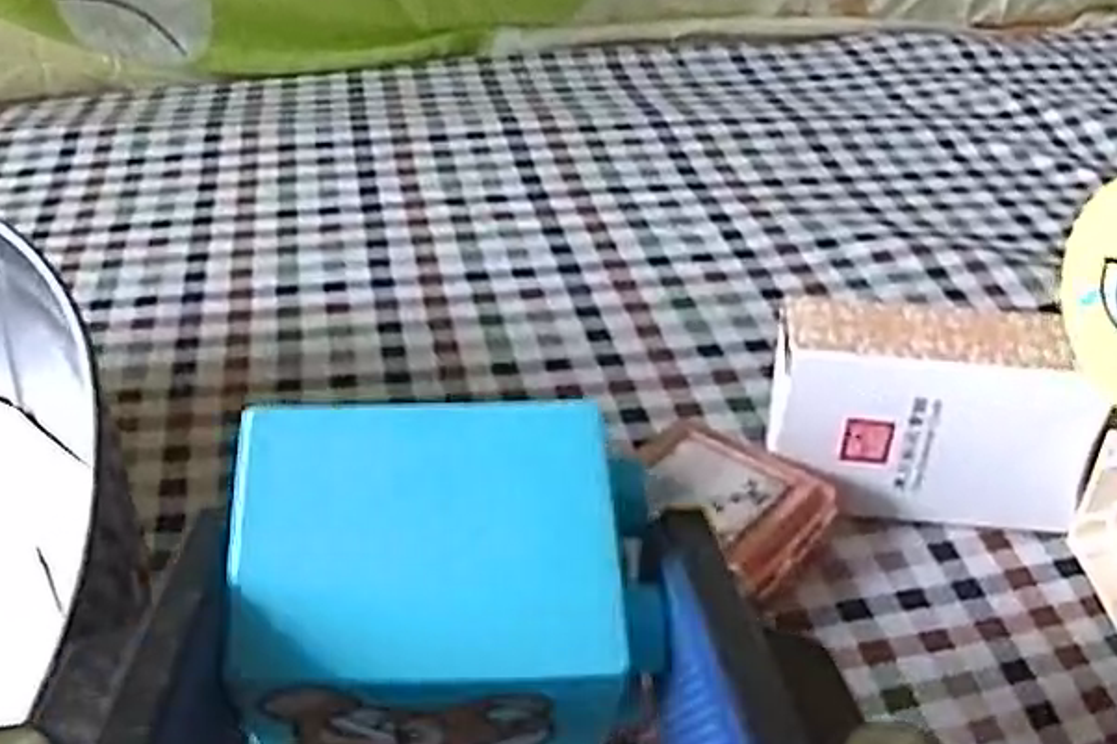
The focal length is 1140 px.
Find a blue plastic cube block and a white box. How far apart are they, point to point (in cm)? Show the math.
Blue plastic cube block: pixel (422, 572), depth ≈ 10.5 cm
White box: pixel (937, 412), depth ≈ 22.3 cm
Offset in the image plane ≈ 10.7 cm
Depth offset = 22.3 - 10.5 = 11.8 cm
Total distance = √(offset in the image plane² + depth offset²) = √(10.7² + 11.8²) = 15.9 cm
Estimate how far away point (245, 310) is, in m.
0.321
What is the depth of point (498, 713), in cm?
10.3
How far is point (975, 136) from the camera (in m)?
0.419
